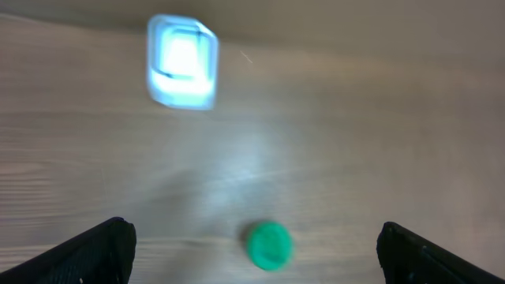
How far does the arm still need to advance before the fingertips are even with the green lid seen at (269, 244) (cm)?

18.7

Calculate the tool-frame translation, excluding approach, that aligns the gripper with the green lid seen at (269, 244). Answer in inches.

right by 0.9 and down by 8.3

